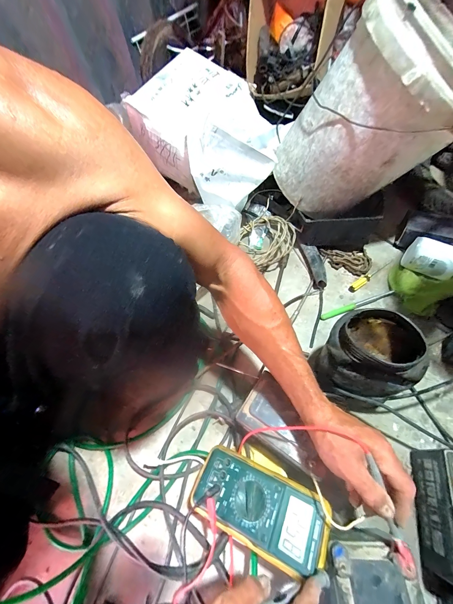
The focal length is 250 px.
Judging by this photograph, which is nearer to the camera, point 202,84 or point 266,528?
point 266,528

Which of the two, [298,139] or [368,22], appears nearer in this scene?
[368,22]

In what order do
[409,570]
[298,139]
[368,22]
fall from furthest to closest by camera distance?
[298,139] → [368,22] → [409,570]

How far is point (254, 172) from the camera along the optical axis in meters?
0.630

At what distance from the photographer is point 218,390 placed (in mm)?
510

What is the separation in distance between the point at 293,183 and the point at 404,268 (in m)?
0.363

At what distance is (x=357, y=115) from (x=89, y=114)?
494 millimetres

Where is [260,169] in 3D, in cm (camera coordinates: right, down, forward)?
(8.6, -33.7, 62.8)

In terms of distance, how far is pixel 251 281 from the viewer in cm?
34.1

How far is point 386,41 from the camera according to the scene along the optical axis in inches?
14.97

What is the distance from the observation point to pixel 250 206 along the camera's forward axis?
87.5cm

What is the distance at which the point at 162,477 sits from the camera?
1.436 feet

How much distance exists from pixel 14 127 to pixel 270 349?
32.6 cm

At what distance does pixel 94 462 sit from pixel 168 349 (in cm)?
25.0

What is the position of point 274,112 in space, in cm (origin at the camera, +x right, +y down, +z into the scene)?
(17.7, -70.5, 92.3)

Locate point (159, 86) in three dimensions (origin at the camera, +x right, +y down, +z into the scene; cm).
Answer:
(-20.8, -66.4, 76.2)

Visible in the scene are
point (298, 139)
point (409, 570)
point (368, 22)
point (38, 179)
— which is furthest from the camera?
point (298, 139)

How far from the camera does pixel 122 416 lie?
51.8 centimetres

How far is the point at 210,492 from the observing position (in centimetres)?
36.4

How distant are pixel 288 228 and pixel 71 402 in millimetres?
681

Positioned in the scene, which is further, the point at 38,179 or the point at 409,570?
the point at 409,570

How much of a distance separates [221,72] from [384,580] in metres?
1.229

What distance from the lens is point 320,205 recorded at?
2.120ft
